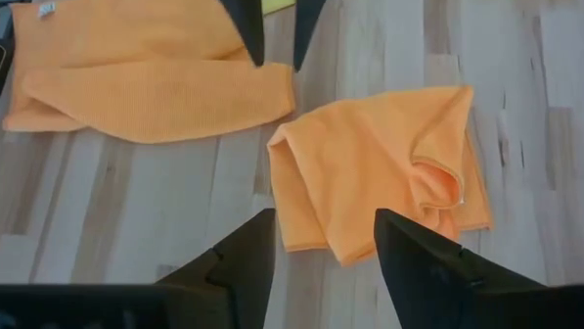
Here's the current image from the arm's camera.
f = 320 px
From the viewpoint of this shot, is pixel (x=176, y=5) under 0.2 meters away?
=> no
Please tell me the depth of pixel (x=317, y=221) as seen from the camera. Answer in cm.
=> 31.0 centimeters
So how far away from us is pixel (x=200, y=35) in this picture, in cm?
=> 37.1 centimeters
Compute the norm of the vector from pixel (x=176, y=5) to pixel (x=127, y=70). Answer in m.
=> 0.106 meters
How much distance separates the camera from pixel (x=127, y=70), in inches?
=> 13.8 inches
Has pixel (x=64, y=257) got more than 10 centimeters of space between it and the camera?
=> yes
